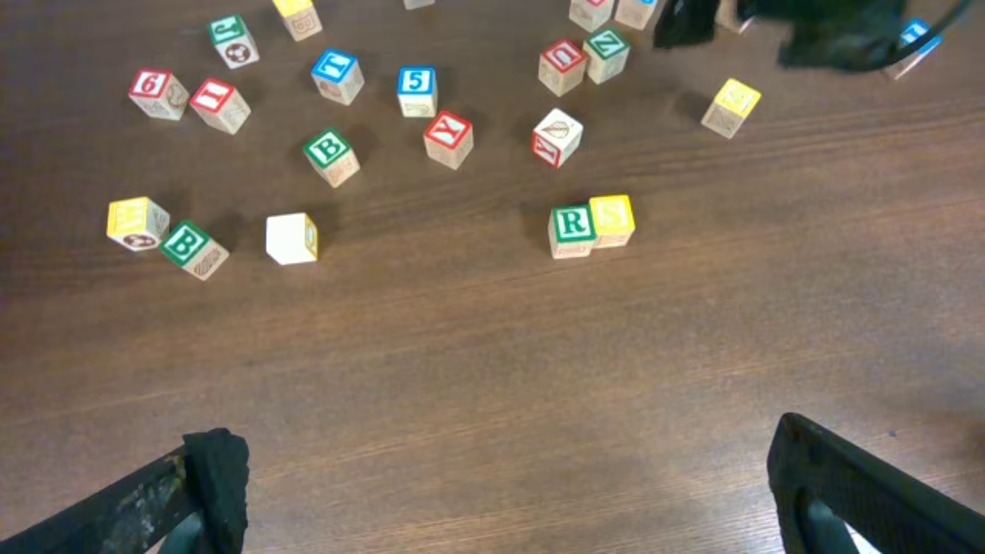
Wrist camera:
To bring the yellow-faced cube @ (139, 220) into the middle of the view after focusing on the green-faced cube @ (330, 153), should I tell the operator to pan left or right?
left

Packing a shelf left to right in the order shown in the photo, does the yellow-faced cube @ (139, 220) go in before or after the green-faced cube @ (330, 153)?
before

